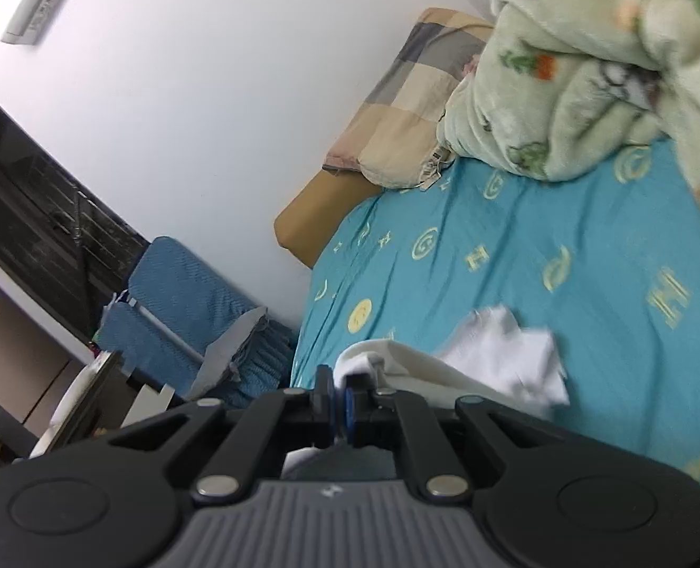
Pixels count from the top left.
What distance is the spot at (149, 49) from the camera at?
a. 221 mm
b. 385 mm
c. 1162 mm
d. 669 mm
c
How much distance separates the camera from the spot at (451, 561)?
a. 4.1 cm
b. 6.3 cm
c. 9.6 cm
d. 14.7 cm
a
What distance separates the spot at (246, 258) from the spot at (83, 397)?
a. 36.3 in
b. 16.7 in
a
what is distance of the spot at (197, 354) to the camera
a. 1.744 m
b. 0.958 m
a
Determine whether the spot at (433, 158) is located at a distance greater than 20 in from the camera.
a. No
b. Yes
b
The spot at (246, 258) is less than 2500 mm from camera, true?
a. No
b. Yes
b
